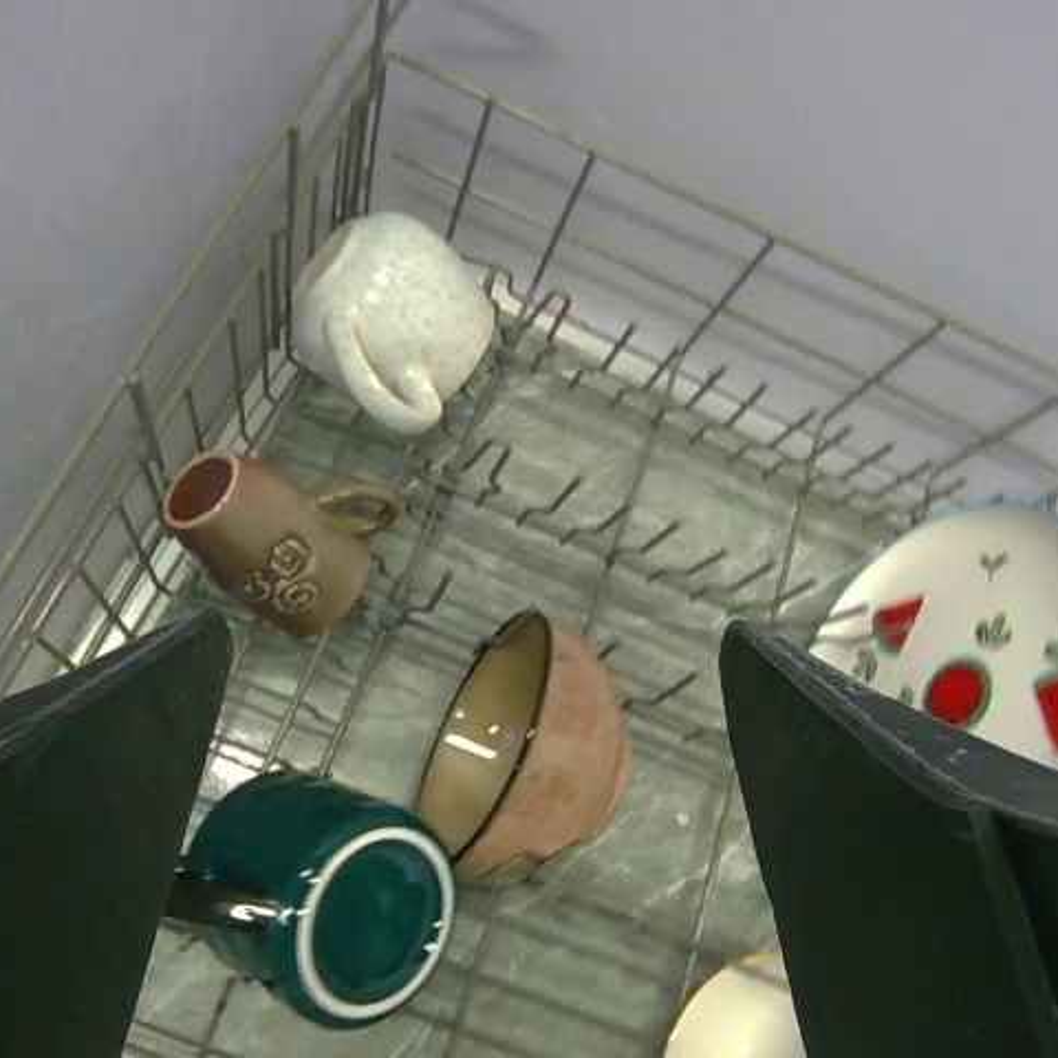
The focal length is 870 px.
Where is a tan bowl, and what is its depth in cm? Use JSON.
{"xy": [532, 759], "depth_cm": 35.0}
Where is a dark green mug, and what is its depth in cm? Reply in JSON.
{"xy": [316, 882], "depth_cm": 31.5}
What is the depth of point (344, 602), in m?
0.41
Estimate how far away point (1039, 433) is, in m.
0.54
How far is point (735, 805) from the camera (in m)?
0.52
